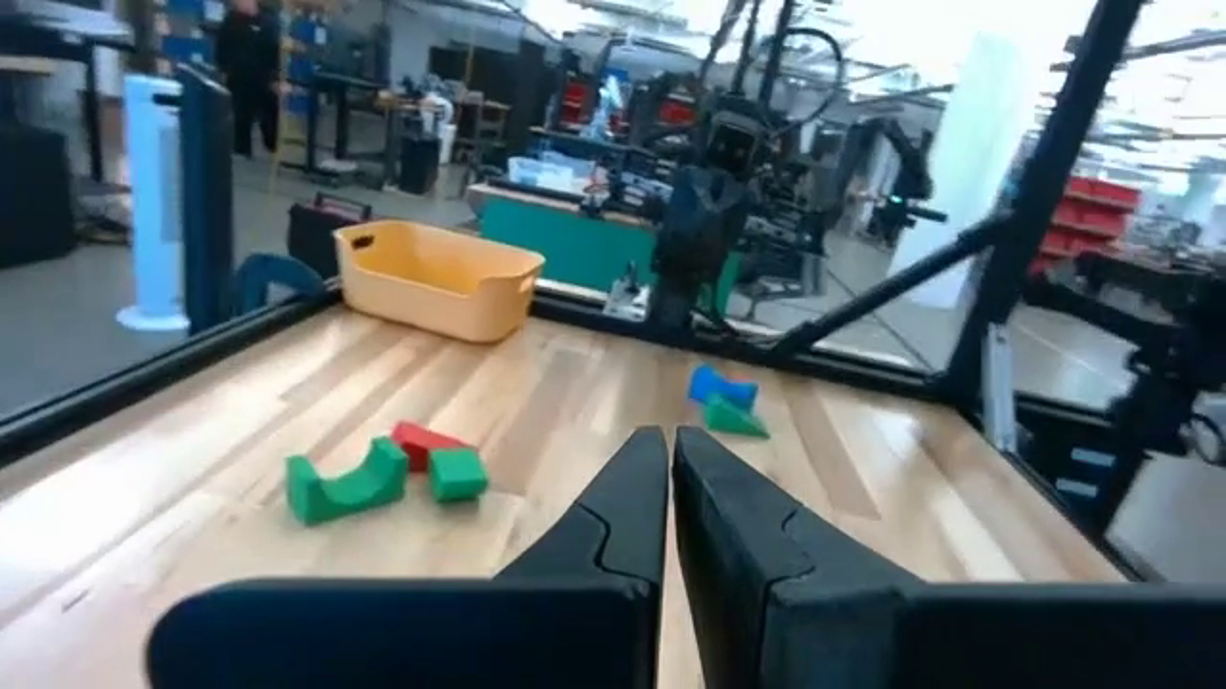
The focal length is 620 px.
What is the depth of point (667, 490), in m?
0.082
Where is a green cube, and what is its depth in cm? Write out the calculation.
Pixel: (456, 471)
Endpoints: (430, 475), (485, 475)
Size in pixels = 485 - 430 = 55 px
Actual size ~ 3.4 cm
Depth = focal length * actual size / size in pixels = 620 * 3.4 / 55 = 38.3 cm
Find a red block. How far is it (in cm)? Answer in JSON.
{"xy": [414, 439], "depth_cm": 41.4}
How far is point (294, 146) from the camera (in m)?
4.230
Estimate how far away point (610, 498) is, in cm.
7.7
